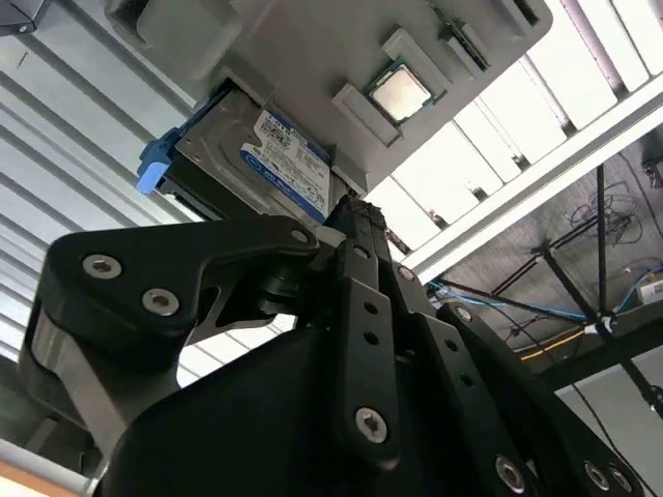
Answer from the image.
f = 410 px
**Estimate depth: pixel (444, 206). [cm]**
34.8 centimetres.

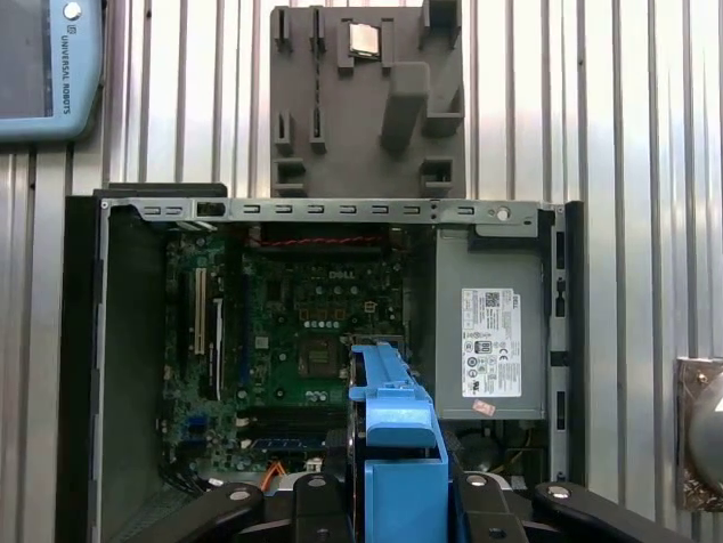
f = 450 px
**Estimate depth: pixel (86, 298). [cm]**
30.4 centimetres.

